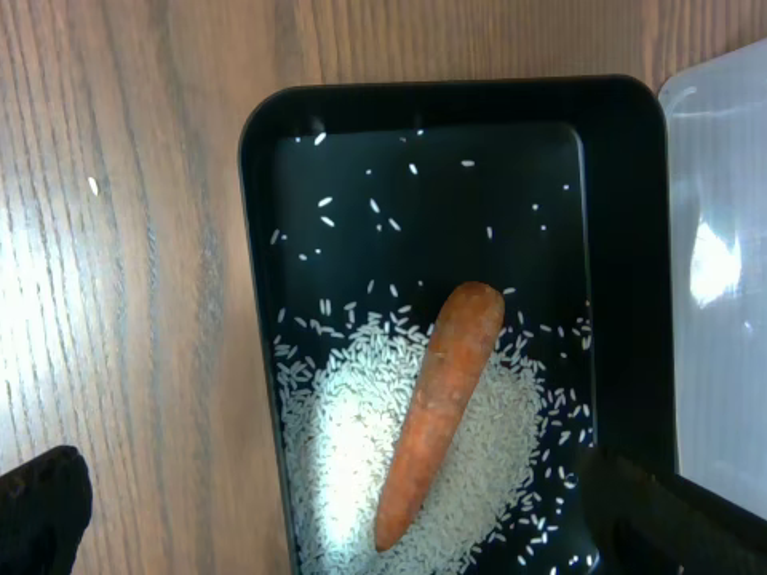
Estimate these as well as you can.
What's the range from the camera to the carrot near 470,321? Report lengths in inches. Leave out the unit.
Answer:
8.8
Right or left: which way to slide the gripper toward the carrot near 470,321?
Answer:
right
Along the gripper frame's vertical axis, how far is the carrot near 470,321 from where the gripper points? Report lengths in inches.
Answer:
down: 1.5
